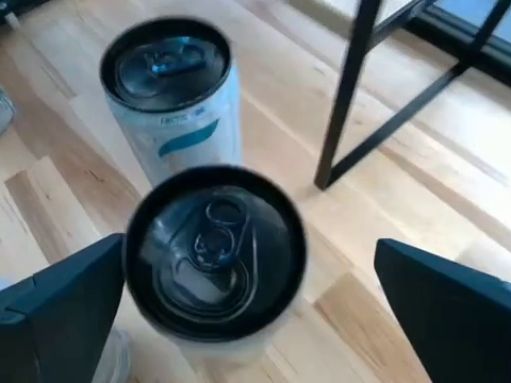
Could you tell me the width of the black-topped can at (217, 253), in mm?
52 mm

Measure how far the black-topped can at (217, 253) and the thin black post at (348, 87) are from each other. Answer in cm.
12.9 cm

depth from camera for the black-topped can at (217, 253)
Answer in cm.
9.9 cm

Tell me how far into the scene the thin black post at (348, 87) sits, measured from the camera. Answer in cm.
18.2 cm

